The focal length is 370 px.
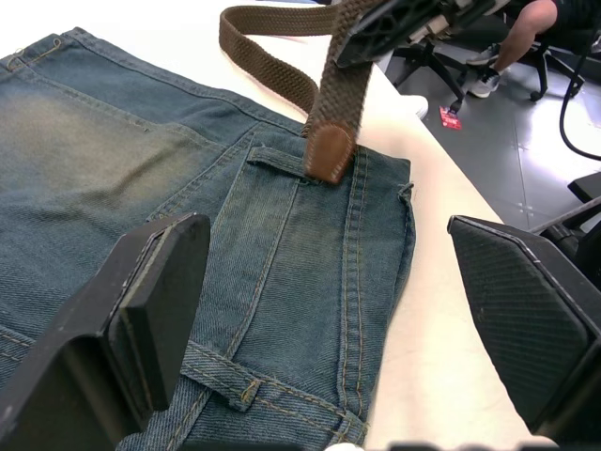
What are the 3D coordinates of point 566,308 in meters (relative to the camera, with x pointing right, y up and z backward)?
(0.045, -0.014, -0.062)

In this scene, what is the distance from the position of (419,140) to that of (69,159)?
0.298 meters

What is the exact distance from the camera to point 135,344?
2.44 inches

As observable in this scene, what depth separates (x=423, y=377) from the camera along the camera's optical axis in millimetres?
193

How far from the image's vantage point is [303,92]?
1.167ft

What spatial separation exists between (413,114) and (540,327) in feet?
1.195

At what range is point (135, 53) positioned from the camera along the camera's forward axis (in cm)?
40.3

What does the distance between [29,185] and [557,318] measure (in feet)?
0.922

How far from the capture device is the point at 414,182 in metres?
0.310

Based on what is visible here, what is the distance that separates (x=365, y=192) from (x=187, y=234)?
0.207 metres

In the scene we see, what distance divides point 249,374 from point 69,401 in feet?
0.420

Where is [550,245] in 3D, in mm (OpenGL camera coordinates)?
(51, -4, -74)

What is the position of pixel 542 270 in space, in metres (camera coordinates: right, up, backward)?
(0.045, -0.008, -0.068)

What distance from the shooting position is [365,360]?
18.4cm

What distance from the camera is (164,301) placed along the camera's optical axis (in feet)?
0.222

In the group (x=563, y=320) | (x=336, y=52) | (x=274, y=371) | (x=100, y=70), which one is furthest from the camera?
(x=100, y=70)

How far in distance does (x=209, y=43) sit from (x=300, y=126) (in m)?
0.198

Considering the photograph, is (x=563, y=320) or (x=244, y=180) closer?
(x=563, y=320)

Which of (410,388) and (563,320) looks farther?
(410,388)

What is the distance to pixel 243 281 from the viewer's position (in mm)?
206

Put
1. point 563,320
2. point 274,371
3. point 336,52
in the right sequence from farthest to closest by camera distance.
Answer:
1. point 336,52
2. point 274,371
3. point 563,320

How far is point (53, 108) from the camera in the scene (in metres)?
0.308

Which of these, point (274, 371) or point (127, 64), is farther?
point (127, 64)
